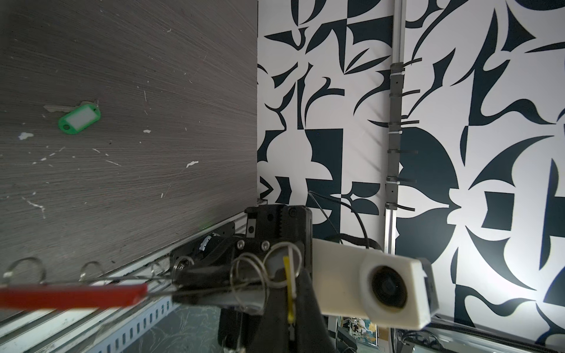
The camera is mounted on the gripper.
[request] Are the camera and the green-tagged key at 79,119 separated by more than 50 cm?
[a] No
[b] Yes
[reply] [a]
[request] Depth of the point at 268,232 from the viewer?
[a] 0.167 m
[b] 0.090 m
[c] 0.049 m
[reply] [a]
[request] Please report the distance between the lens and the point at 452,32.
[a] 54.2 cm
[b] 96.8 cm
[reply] [a]
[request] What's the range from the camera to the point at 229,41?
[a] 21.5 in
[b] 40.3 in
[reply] [a]
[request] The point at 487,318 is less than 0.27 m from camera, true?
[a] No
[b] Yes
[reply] [a]
